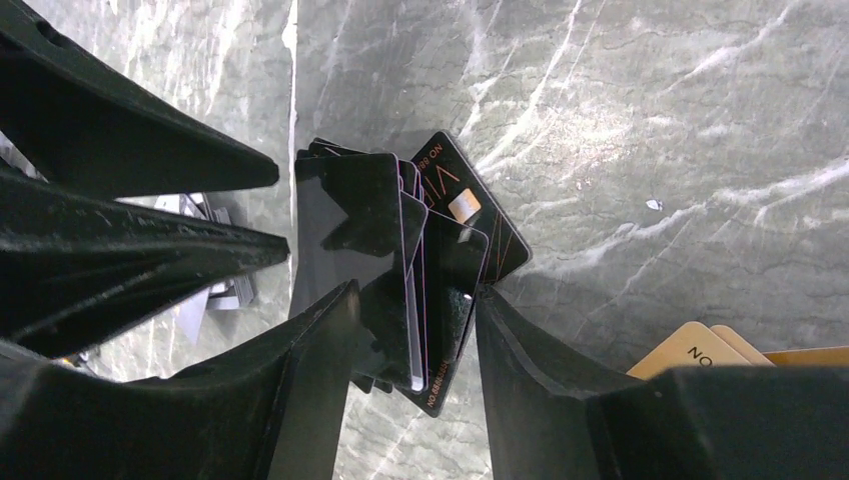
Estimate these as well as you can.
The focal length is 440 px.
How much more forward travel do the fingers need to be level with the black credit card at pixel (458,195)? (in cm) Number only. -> 2.6
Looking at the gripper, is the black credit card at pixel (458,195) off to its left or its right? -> right
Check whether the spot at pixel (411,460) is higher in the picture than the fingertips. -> no
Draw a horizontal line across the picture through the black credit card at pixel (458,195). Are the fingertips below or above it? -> below
